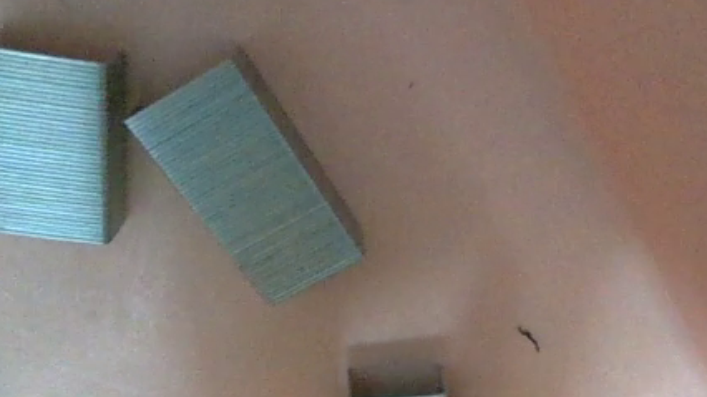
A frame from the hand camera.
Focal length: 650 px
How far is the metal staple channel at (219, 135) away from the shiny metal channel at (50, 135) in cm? 1.6 centimetres
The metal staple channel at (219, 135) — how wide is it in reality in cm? 1.3 centimetres
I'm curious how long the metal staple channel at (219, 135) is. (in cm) 2.5 centimetres
